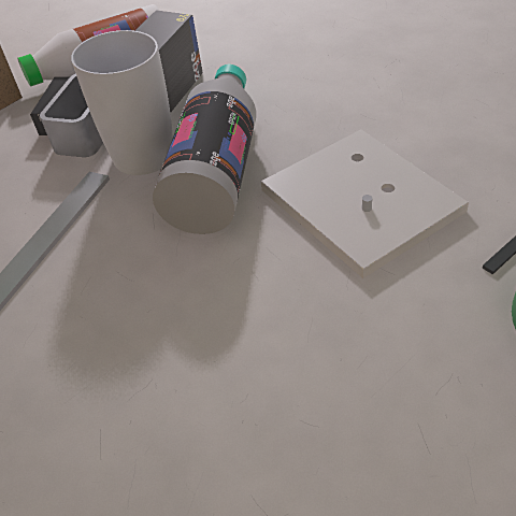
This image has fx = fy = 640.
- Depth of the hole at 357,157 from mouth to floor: 0.008 m
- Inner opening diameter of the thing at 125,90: 0.066 m
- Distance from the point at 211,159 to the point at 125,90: 0.093 m
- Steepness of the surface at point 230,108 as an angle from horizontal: 33 deg
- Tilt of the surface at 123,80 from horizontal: 90 deg
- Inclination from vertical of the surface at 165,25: 90 deg
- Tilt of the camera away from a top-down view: 43 deg
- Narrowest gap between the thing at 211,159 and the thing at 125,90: 0.009 m
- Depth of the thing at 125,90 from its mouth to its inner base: 0.103 m
